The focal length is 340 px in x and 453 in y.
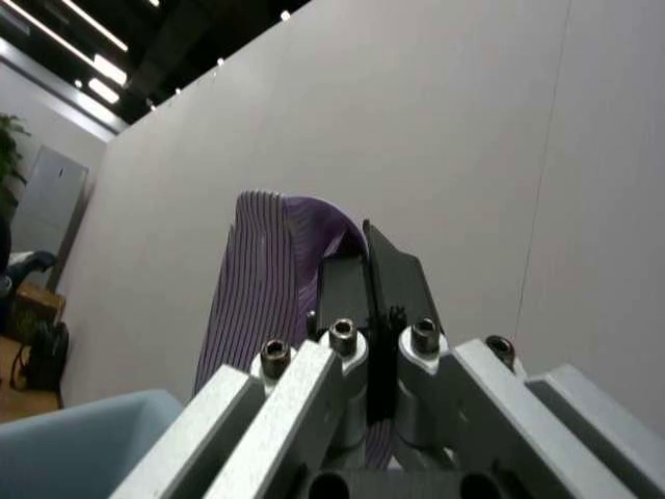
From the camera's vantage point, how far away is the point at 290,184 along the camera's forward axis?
1.219 metres

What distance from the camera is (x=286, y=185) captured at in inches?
48.72
